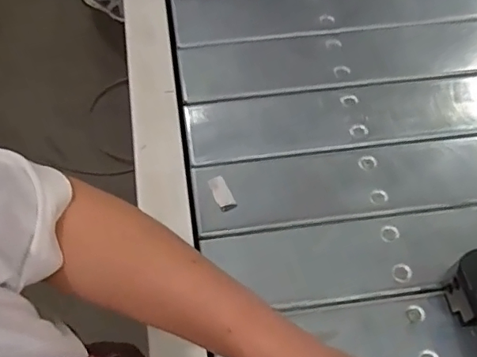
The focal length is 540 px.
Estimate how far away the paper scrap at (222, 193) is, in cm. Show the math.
Edge pixels: (212, 177), (231, 210)
Physical span ≈ 4.7 cm
Span in the image = √((231 − 212)² + (210 − 177)²) = 38 px
Depth = focal length × physical span / span in the image = 540 × 4.7 / 38 = 66.8 cm
